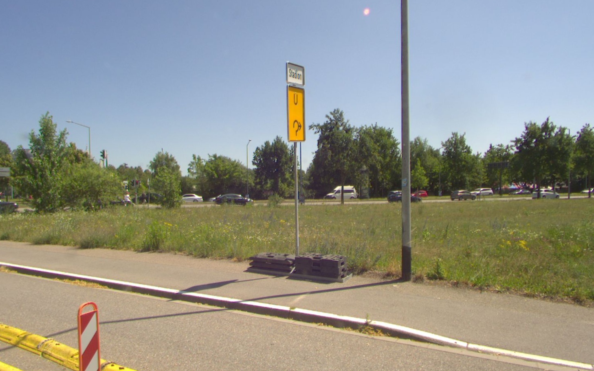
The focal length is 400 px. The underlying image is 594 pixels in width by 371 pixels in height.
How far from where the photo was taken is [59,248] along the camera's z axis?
10.3 m

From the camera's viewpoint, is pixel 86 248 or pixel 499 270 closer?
pixel 499 270

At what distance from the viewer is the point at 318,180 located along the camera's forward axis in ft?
253

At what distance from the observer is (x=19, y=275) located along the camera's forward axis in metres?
7.58

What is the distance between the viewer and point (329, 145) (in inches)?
1808

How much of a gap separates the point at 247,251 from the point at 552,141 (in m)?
56.9

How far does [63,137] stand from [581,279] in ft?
87.8

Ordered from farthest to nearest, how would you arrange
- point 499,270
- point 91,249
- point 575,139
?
point 575,139 > point 91,249 > point 499,270

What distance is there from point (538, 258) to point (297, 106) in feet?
16.0

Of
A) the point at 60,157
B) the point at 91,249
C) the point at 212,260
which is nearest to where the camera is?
the point at 212,260

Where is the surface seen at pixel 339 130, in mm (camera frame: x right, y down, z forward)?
(4867, -6132, 46952)

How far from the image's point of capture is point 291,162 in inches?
2844

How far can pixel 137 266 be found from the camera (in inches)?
309

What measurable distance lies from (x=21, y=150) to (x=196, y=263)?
21.1m

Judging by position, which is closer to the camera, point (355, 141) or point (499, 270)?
point (499, 270)

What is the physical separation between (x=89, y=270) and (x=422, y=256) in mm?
6699

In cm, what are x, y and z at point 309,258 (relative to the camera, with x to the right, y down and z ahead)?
(19, 118, 671)

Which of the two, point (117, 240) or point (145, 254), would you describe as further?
point (117, 240)

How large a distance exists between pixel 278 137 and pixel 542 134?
38.6 m

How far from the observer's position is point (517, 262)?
730 cm

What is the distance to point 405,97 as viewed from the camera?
655cm

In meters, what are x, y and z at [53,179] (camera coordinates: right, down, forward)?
(-14.84, -0.33, 23.54)

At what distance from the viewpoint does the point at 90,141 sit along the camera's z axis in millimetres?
49337
